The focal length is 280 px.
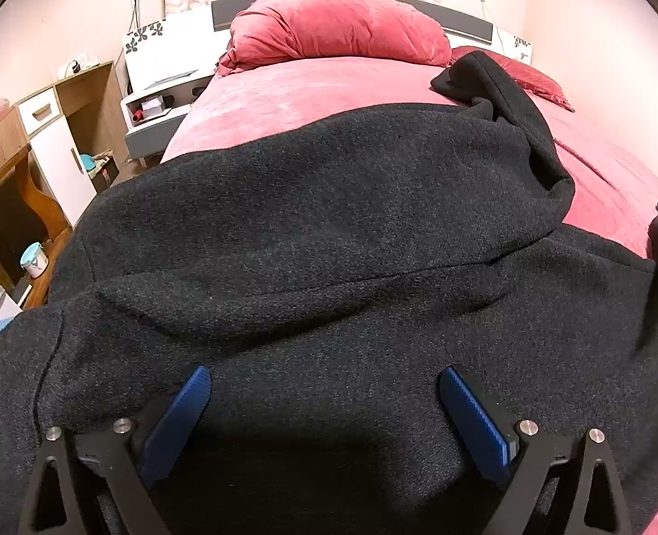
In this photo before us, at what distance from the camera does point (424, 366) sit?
94 millimetres

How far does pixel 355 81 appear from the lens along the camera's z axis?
1.386ft

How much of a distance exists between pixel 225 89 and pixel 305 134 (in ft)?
1.70

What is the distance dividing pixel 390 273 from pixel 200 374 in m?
0.08

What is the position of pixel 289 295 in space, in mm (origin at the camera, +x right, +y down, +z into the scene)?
(-14, 10, 97)

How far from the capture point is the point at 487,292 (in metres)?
0.10

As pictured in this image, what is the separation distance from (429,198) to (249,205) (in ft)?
0.27

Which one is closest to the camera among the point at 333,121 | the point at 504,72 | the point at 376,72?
the point at 333,121

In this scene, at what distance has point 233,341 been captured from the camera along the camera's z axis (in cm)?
9.5

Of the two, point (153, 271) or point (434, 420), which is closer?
point (434, 420)

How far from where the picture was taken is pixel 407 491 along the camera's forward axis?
66 millimetres

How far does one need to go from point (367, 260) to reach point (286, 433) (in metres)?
0.07

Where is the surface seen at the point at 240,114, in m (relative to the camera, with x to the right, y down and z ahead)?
(-0.118, -0.210, 0.327)

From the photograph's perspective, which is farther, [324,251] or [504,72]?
[504,72]

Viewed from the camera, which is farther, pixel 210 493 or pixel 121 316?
pixel 121 316

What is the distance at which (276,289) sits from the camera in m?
0.10

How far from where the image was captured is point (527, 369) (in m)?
0.09

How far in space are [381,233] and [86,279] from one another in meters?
0.14

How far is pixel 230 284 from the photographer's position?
0.10 metres

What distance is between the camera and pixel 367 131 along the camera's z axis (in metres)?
0.13

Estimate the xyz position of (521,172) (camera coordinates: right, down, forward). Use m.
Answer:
(0.145, -0.073, 0.165)

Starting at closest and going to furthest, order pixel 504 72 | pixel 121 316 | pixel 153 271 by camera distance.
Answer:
1. pixel 121 316
2. pixel 153 271
3. pixel 504 72

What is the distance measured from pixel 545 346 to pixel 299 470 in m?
0.11
